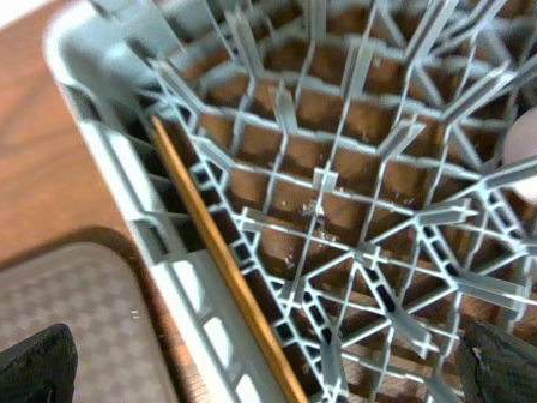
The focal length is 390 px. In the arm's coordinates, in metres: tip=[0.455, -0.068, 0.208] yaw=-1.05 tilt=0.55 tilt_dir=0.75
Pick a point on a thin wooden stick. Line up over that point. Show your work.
Thin wooden stick: pixel (187, 191)
Going straight down, the gripper lands at: (297, 290)
Error right in the picture ≈ -0.083 m
Error up in the picture ≈ 0.073 m
Picture right, in the arm's axes = (cos(yaw), sin(yaw)) = (cos(-1.05), sin(-1.05)) = (0.498, -0.867)
Picture up, in the arm's axes = (-sin(yaw), cos(yaw)) = (0.867, 0.498)
Move = error right * picture right + error up * picture up = -0.083 * (0.498, -0.867) + 0.073 * (0.867, 0.498) = (0.022, 0.108) m
Target = tip + move = (0.455, -0.068) + (0.022, 0.108) = (0.477, 0.040) m
Length of the move = sqrt(0.022^2 + 0.108^2) = 0.110 m
Lined up before moving (within 0.02 m)? 0.110 >= 0.02, so no
